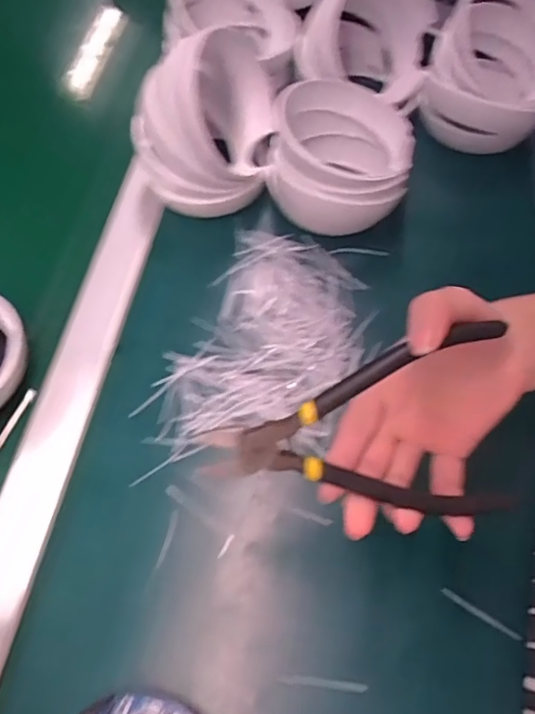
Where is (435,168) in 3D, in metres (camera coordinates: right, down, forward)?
(0.165, -0.186, 0.539)

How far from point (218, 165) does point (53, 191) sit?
43.2 cm

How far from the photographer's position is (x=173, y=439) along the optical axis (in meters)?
0.41

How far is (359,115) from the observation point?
0.50 m

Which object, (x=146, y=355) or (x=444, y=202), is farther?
(x=444, y=202)

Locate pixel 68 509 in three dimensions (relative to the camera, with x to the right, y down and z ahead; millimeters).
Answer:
(-141, 108, 409)

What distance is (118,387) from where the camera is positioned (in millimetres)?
435

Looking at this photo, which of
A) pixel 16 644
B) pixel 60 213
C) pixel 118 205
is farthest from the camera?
pixel 60 213

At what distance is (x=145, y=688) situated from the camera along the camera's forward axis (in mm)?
379

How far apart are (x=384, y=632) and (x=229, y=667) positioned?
9.7 cm

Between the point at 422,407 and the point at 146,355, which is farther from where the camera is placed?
the point at 146,355

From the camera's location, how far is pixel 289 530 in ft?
1.25

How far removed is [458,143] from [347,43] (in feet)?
0.53

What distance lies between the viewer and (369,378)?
0.26 m

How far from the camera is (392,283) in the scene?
47.1cm

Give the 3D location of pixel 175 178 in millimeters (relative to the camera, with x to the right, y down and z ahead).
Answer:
(-77, -150, 468)

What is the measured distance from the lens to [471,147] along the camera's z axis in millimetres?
539

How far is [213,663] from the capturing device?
0.35m

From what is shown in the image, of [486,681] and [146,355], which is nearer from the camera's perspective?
[486,681]

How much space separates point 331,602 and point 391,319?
0.705ft

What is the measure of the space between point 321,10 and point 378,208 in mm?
222

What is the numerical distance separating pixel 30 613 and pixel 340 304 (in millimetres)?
312

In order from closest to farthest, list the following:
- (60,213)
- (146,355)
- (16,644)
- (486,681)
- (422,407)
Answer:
(422,407), (486,681), (16,644), (146,355), (60,213)
